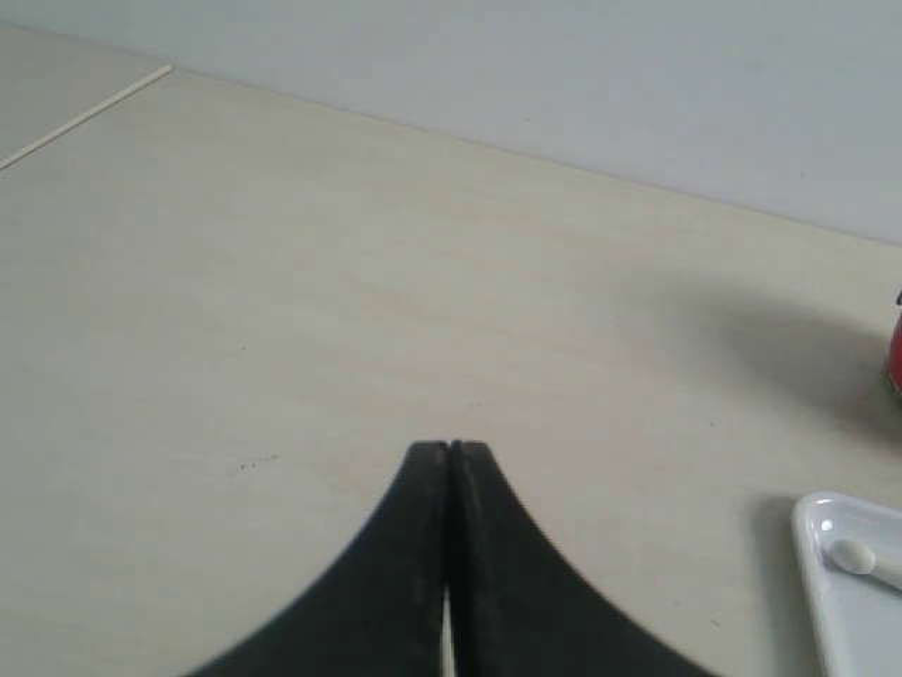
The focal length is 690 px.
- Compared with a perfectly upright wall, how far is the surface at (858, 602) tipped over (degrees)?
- 88°
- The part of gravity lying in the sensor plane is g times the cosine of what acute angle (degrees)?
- 39°
